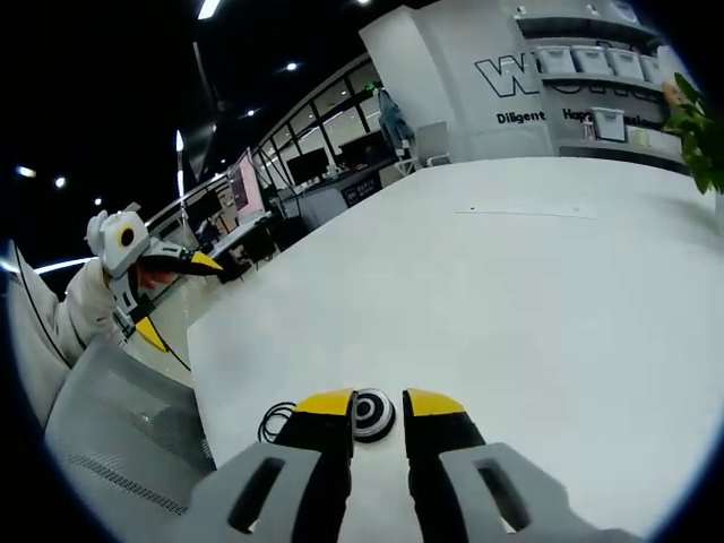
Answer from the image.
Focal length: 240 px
### I want to know how far the point at x=336, y=134 is from the camera. Answer in centimetres.
377.4 cm

### Give me the range from the camera to the point at x=358, y=303. Answer in centimetres.
31.6 cm

### whether the point at x=251, y=252 is farther from the viewer than the point at x=537, y=149
yes

### which one is more distant the point at x=448, y=283 or the point at x=562, y=325
the point at x=448, y=283

### How far into the scene is the point at x=393, y=106, counting from the camera (centimetres)?
200.9 cm

### Not the pixel distance, the real one: how far is the point at x=251, y=252 from the point at x=358, y=303 (centimetres)?
385.2 cm

